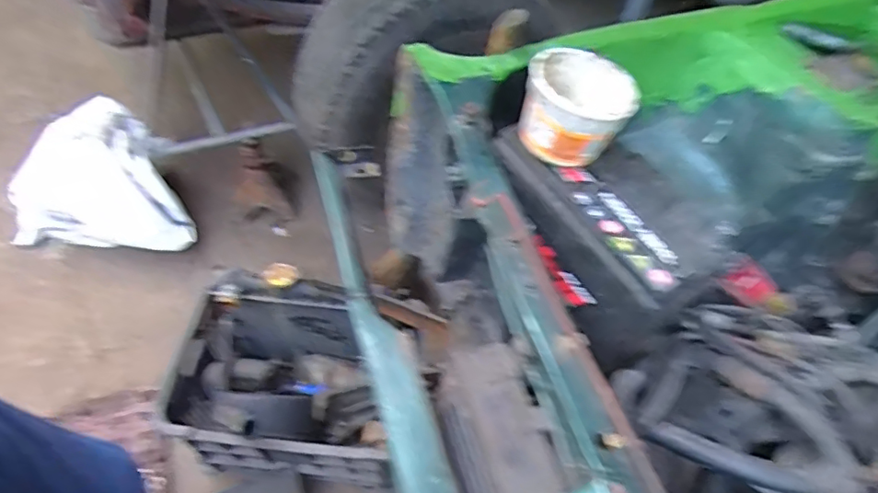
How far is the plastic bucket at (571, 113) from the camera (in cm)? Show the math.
Edges: (521, 107), (640, 107)
True span ≈ 11.3 cm
Apparent span = 640 - 521 = 119 px
Focal length ≈ 570 px
Depth = focal length · true span / apparent span = 570 · 11.3 / 119 = 54.1 cm
